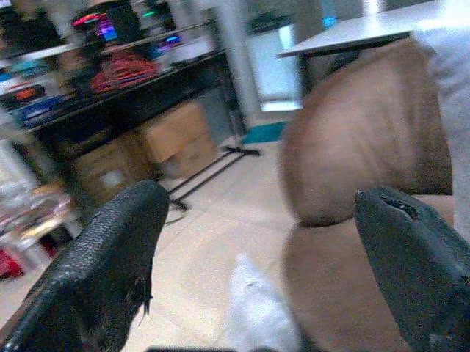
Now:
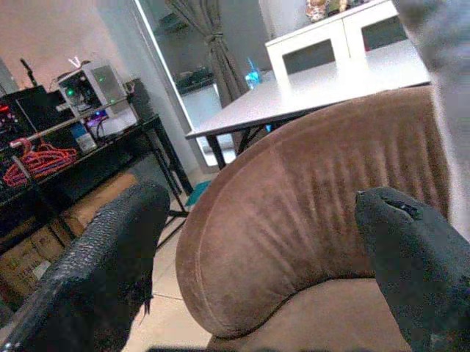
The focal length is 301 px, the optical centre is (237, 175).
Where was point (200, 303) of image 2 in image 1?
[300, 186]
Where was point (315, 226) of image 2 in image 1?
[415, 137]
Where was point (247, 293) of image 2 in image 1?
[342, 187]
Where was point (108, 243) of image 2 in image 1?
on the gripper
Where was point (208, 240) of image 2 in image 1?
[315, 132]
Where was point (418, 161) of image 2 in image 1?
out of view
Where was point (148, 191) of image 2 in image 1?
on the gripper
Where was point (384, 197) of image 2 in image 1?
on the gripper
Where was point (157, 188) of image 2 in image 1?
on the gripper
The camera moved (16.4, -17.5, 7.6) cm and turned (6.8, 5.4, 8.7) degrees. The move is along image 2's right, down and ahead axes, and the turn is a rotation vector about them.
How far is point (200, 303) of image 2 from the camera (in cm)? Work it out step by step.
Same point in image 1: (300, 186)
Lens distortion: small
Corrected for the turn = (300, 186) rotated by (-6.8, -5.4, -8.7) degrees = (275, 214)
Disparity in y = 214 − 303 = -89 px
Pixels from centre = 214 − 175 = 39 px
Depth = (focal length × move down − pixels from centre × move ahead) / disparity = (301 × (-17.5) − 39 × 7.6) / (-89) = (-5267.5 − 296.4) / (-89) = -5563.9 / (-89) = 62.5 cm
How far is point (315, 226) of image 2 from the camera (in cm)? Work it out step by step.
Same point in image 1: (415, 137)
Lens distortion: small
Corrected for the turn = (415, 137) rotated by (-6.8, -5.4, -8.7) degrees = (372, 151)
Disparity in y = 151 − 226 = -75 px
Pixels from centre = 151 − 175 = -24 px
Depth = (focal length × move down − pixels from centre × move ahead) / disparity = (301 × (-17.5) − (-24) × 7.6) / (-75) = (-5267.5 − (-182.4)) / (-75) = -5085.1 / (-75) = 67.8 cm
